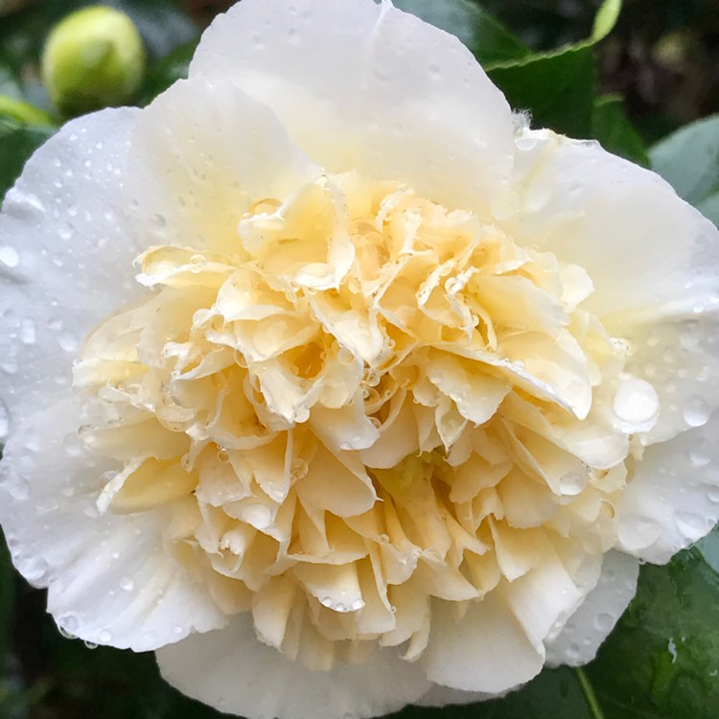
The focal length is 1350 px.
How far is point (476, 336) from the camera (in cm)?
16.8
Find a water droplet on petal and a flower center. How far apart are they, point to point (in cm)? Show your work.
Water droplet on petal: at (636, 401), depth ~ 17.1 cm
Flower center: at (362, 413), depth ~ 16.4 cm
Difference in the image plane ~ 3.5 cm
Depth difference = 17.1 - 16.4 = 0.7 cm
Total distance = sqrt(difference in the image plane**2 + depth difference**2) = sqrt(3.5**2 + 0.7**2) = 3.6 cm
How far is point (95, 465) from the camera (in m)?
0.18
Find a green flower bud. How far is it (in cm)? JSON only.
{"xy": [93, 60], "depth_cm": 24.0}
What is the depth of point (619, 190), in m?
0.17
